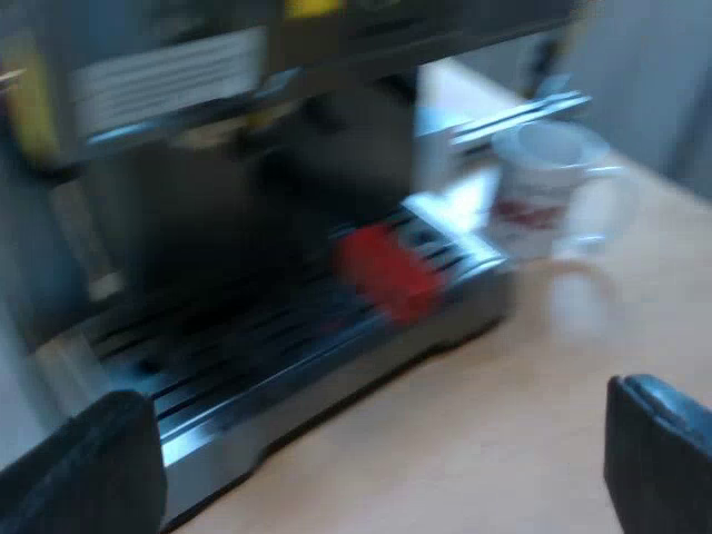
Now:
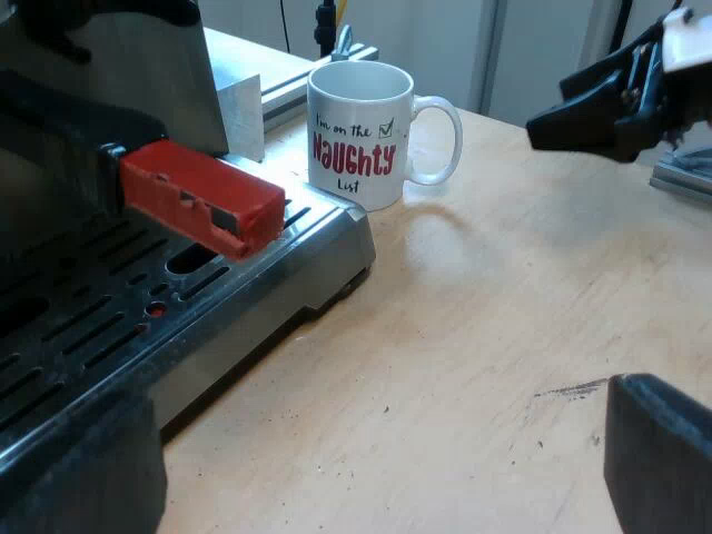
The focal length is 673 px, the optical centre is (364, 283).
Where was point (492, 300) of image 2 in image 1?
[619, 365]
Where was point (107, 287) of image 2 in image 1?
[301, 295]
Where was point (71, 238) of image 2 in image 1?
[281, 250]
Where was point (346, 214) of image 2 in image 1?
[499, 266]
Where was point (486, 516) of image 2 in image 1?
out of view
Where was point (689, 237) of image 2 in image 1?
out of view
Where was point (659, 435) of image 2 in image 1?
on the gripper
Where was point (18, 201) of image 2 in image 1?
[250, 219]
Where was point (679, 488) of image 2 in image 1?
on the gripper
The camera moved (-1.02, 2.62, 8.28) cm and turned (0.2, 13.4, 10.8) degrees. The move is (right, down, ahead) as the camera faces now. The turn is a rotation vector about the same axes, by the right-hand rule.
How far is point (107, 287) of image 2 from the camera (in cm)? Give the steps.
Match in image 1: (301, 295)
Lens distortion: small
With the camera's turn undone = (301, 295) rotated by (-0.2, -13.4, -10.8) degrees = (140, 326)
Disparity in y = 326 − 287 = 39 px
Pixels from centre = 326 − 283 = 43 px
Depth = (focal length × move down − pixels from centre × move ahead) ÷ disparity = (673 × 2.62 − 43 × 8.28) ÷ 39 = (1763.26 − 356.04) ÷ 39 = 1407.22 ÷ 39 = 36.1 cm
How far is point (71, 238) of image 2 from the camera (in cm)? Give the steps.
Match in image 1: (281, 250)
Lens distortion: small
With the camera's turn undone = (281, 250) rotated by (-0.2, -13.4, -10.8) degrees = (109, 283)
Disparity in y = 283 − 238 = 45 px
Pixels from centre = 283 − 283 = 0 px
Depth = (focal length × move down − pixels from centre × move ahead) ÷ disparity = (673 × 2.62 − 0 × 8.28) ÷ 45 = (1763.26 − 0) ÷ 45 = 1763.26 ÷ 45 = 39.2 cm
